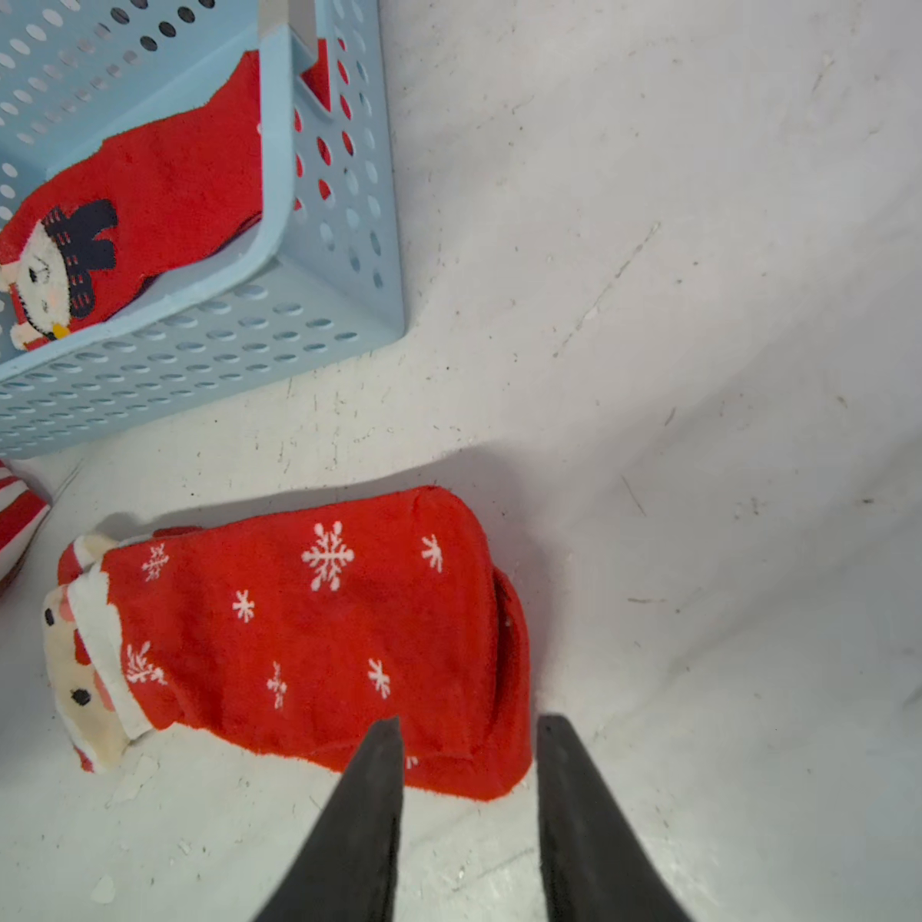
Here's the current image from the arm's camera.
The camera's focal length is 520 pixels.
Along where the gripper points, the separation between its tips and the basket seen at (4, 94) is 0.294 m.
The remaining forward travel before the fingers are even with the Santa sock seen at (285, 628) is 0.083 m.
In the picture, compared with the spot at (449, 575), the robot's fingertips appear lower.
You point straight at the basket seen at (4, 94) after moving 0.273 m to the left and 0.127 m up.
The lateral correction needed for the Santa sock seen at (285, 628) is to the left.
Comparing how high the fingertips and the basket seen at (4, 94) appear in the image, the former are lower.
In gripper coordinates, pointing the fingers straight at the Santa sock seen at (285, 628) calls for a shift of 0.068 m to the left and 0.055 m down.
